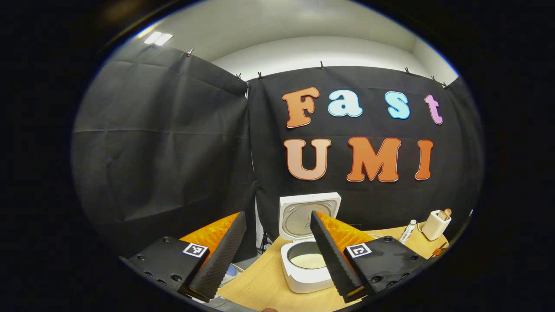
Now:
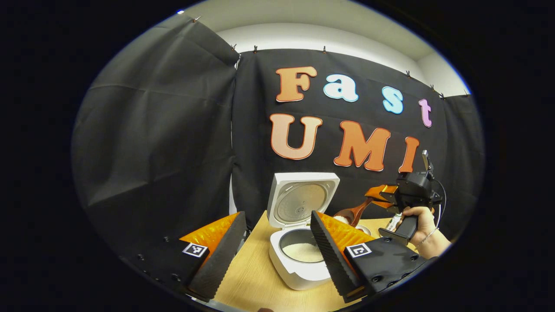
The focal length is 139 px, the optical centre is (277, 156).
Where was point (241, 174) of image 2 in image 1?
[264, 195]
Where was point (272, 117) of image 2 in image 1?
[286, 143]
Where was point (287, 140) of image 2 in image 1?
[302, 163]
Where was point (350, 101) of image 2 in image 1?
[355, 116]
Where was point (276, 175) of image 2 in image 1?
[281, 198]
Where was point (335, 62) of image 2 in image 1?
[334, 77]
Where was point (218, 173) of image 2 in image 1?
[243, 195]
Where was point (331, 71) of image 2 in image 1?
[332, 88]
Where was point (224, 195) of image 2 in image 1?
[250, 214]
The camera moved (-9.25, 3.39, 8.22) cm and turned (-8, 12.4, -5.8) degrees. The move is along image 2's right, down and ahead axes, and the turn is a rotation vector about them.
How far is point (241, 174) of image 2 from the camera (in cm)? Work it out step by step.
In image 1: (264, 195)
Lens distortion: too large to triangulate
Depth ≈ 91.0 cm
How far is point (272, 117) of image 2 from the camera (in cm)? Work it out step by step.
In image 1: (286, 143)
Lens distortion: too large to triangulate
Depth ≈ 79.5 cm
